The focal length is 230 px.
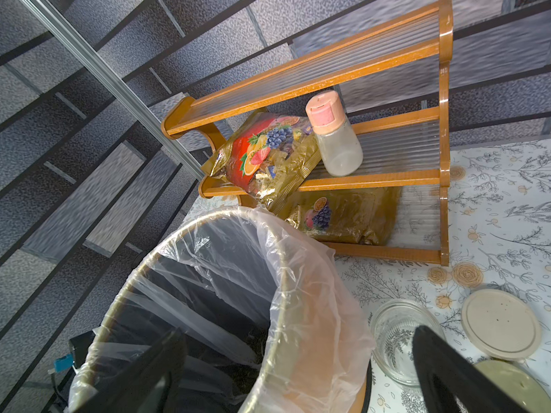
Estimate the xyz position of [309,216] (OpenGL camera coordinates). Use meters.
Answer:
(0.077, -0.020, -0.502)

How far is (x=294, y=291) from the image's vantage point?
0.17 metres

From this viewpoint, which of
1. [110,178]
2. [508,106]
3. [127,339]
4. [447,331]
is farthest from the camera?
[110,178]

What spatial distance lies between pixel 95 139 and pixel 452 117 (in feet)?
3.01

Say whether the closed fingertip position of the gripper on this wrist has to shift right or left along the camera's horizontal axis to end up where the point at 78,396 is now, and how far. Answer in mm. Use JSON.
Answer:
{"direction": "left", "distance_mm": 178}

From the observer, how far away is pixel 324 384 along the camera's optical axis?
0.520 feet

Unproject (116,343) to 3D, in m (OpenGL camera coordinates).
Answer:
(-0.162, -0.131, -0.252)

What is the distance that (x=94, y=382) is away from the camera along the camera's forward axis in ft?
0.75

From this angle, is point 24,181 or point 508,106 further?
point 24,181

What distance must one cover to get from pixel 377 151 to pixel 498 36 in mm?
264

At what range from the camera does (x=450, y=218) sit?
394mm

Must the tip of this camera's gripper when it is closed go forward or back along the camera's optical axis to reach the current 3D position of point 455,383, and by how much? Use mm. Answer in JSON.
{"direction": "back", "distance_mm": 27}

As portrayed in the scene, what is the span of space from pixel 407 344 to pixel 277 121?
0.42 metres

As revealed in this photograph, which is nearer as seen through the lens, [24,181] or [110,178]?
[24,181]

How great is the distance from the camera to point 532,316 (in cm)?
26.0

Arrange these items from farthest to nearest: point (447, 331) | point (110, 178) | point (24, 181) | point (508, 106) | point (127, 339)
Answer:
point (110, 178) > point (24, 181) > point (508, 106) > point (447, 331) > point (127, 339)

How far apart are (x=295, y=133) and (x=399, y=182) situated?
20.0cm

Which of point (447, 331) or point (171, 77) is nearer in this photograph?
point (447, 331)

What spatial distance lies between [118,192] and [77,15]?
1.378 ft

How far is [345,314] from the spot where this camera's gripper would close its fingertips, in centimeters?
10.5

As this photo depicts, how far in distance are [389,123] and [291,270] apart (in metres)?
0.33

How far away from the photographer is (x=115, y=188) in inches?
29.41

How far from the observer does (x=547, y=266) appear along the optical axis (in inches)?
11.46

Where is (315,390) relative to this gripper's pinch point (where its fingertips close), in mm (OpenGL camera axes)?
(19, -67, -62)

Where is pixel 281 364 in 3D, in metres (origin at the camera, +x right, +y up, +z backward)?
(0.004, -0.096, -0.149)

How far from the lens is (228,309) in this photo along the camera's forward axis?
366 millimetres

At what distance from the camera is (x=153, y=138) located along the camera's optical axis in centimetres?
84.1
